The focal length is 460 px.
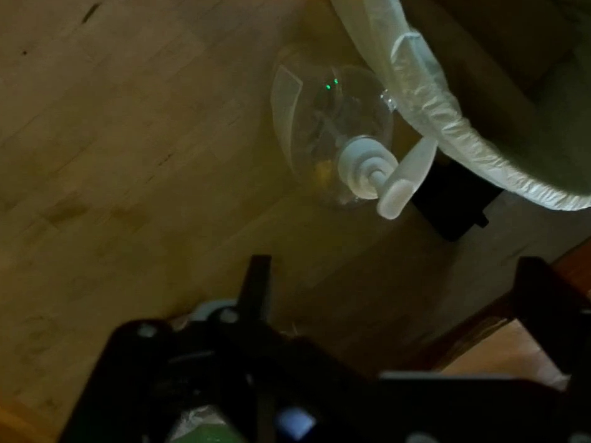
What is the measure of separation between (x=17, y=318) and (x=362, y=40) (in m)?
0.471

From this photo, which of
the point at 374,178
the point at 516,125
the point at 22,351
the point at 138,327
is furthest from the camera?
the point at 22,351

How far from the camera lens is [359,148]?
25.4 centimetres

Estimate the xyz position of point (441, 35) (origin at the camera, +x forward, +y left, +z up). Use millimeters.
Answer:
(311, -100, 127)

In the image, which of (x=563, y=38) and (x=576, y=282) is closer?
(x=563, y=38)

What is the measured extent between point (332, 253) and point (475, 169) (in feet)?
0.858

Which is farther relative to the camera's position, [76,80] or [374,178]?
[76,80]

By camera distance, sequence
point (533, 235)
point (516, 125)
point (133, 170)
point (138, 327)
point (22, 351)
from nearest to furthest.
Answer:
point (138, 327)
point (516, 125)
point (133, 170)
point (22, 351)
point (533, 235)

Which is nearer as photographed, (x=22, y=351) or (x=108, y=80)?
(x=108, y=80)

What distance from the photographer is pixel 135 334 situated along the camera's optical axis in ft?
0.347

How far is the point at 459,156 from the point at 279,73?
0.611ft

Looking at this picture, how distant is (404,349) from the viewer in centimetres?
62.2

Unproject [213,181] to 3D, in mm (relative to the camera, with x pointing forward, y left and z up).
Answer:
(476, 85, 42)

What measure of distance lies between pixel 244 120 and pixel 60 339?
1.071 feet

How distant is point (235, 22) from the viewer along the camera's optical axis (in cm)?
41.6

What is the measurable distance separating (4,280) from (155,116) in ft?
0.788

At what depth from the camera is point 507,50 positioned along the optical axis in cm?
36.0

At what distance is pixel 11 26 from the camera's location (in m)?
0.391

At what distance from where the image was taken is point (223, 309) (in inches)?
4.63

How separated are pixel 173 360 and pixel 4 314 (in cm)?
49.3

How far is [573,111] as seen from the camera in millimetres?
345

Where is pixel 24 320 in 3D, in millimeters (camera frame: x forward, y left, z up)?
(509, 297, -109)

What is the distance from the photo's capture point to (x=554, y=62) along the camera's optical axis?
1.192 feet
